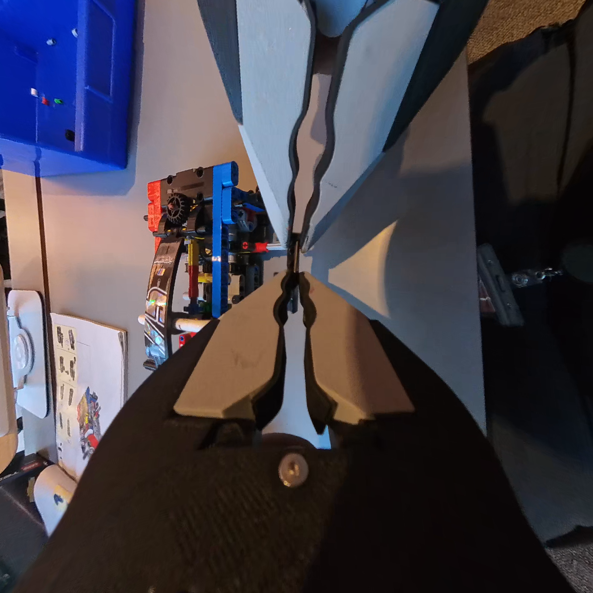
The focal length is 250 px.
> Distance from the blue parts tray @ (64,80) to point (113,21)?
Around 187mm.
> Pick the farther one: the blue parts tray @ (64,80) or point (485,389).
The blue parts tray @ (64,80).
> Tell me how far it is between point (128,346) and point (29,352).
Around 304mm.
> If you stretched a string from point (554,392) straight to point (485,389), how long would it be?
Around 47mm.
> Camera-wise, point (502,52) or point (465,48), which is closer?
Point (465,48).
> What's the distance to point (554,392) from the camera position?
Around 206mm.
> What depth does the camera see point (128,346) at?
Around 308mm.
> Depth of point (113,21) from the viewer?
Around 244mm.
